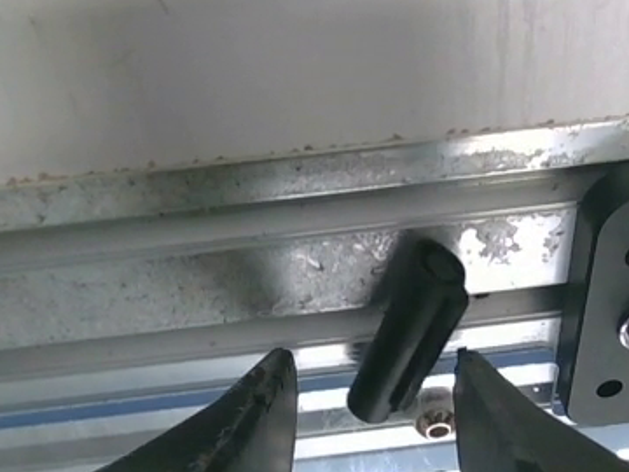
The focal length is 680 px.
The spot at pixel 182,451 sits 3.6 inches from the camera.
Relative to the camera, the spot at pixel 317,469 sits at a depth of 6.9 inches.
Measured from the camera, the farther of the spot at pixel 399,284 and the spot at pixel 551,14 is the spot at pixel 399,284.
